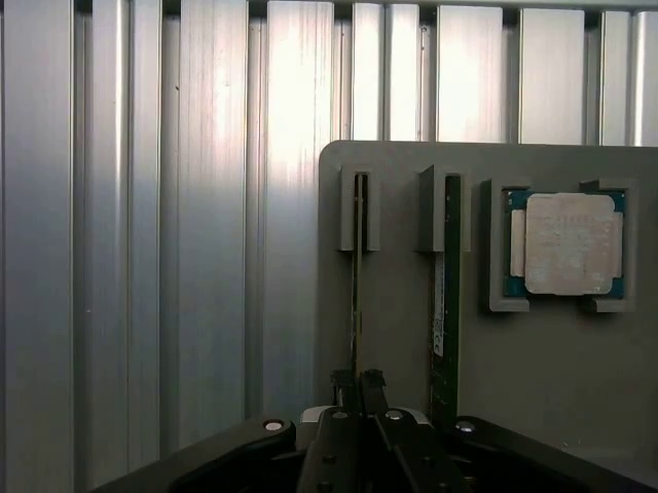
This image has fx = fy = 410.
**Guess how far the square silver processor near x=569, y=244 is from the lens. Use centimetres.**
Approximately 17.0 centimetres.

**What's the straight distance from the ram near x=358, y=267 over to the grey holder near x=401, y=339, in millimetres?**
Close to 44 millimetres.

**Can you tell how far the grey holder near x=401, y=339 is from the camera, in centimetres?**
18.2 centimetres or so.

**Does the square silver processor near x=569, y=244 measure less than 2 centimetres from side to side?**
no

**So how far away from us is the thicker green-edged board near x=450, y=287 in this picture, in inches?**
I'd estimate 6.4 inches.

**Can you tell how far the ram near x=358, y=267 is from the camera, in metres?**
Its depth is about 0.162 metres.

